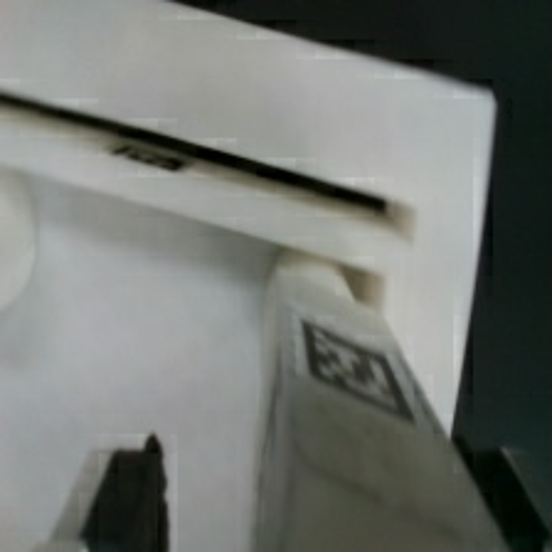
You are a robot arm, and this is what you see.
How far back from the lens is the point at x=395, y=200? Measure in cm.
11.8 cm.
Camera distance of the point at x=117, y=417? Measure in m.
0.152 m.
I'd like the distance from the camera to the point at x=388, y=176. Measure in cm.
11.7 cm.
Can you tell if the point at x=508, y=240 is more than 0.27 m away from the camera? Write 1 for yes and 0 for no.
0
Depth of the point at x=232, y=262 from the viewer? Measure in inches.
5.7 in.
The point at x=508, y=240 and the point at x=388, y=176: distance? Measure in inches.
2.5 in.
